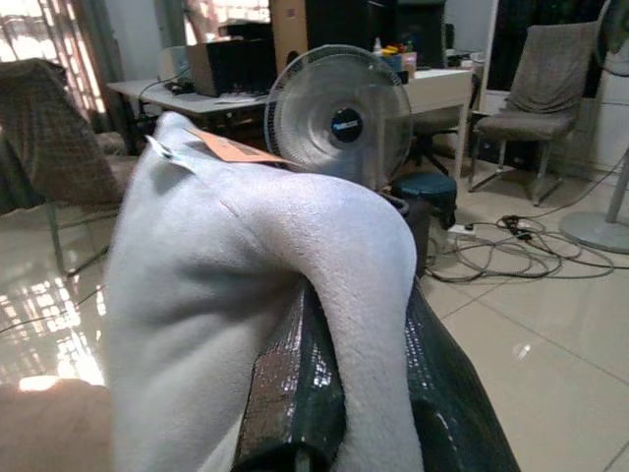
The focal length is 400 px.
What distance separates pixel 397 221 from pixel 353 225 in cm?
1.3

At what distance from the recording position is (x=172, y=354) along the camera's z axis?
0.376 feet

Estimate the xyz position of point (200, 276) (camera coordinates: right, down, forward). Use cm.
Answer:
(-3.1, 1.1, 10.7)

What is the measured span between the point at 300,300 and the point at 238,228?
37 mm

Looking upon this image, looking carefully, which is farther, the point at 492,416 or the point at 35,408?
the point at 35,408

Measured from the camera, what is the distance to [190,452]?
9.9cm

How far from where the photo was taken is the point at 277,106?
1.076 m

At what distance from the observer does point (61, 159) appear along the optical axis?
1278 millimetres

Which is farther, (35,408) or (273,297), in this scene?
(35,408)

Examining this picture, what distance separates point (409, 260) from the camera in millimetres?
76

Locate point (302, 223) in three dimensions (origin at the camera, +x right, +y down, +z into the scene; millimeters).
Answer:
(-3, -2, 75)

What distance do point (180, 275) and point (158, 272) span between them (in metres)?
0.012

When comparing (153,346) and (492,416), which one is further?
(153,346)

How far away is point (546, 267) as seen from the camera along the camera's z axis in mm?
1458

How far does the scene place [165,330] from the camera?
11.9 cm

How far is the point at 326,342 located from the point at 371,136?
3.743ft

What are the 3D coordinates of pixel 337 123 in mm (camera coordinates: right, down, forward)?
(52, -310, 1093)

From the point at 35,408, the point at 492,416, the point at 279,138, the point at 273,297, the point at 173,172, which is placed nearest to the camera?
the point at 492,416

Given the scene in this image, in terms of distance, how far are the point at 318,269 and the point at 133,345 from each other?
0.088 meters

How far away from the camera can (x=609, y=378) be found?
1035 mm

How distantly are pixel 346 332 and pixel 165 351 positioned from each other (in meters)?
0.076

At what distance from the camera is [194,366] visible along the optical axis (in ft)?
0.353

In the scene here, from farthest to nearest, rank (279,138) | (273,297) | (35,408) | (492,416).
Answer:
(279,138) → (35,408) → (273,297) → (492,416)
